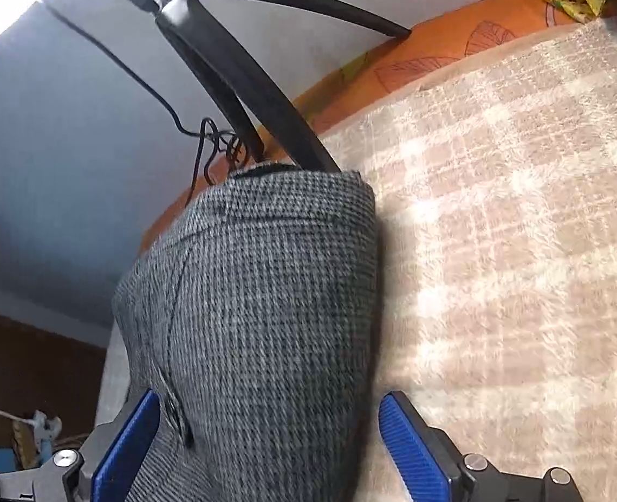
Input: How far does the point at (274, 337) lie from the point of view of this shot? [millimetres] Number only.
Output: 105
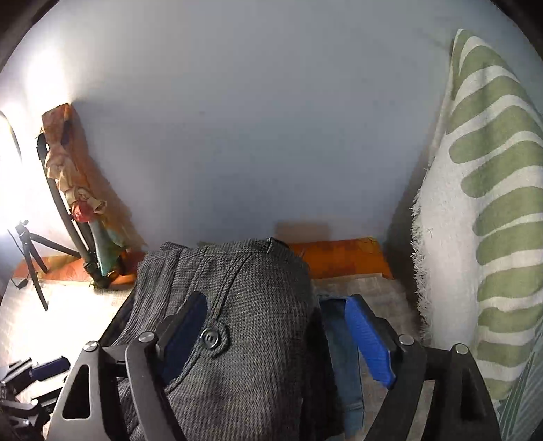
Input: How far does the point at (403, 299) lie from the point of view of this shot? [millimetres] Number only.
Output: 283
